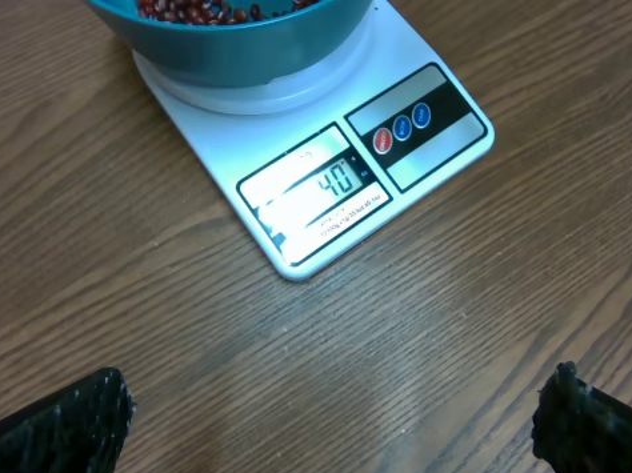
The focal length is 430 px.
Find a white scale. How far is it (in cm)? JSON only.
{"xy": [327, 145], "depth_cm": 24.3}
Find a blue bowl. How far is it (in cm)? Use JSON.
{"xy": [223, 55], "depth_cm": 18.3}
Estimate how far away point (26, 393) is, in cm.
21.9
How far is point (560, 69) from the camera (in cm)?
28.8
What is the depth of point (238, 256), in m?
0.244
